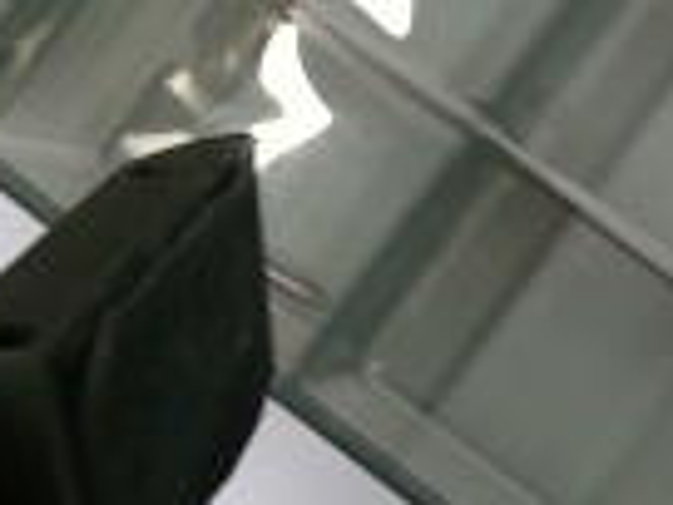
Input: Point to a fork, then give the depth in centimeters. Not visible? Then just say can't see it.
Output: can't see it
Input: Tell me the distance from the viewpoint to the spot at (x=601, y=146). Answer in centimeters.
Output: ~18.7 centimeters
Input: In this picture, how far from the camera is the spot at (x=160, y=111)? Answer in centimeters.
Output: ~20.8 centimeters
